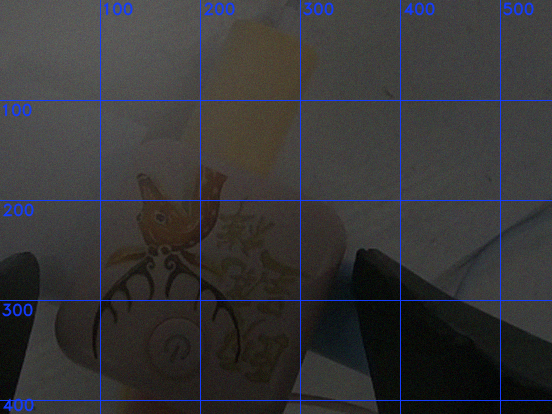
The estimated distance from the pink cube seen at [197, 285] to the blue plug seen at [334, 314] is 39 mm.
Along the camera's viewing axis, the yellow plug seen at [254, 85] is 158 mm out.
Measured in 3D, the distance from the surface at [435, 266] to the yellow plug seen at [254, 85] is 117 mm.
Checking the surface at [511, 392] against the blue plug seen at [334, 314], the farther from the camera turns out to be the blue plug seen at [334, 314].
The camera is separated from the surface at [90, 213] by 155 mm.
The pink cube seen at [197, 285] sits 136 mm from the camera.
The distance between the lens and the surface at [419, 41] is 215 mm.
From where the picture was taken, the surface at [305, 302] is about 140 mm away.
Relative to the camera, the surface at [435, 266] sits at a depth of 236 mm.
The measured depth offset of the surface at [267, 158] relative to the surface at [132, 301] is 26 mm.
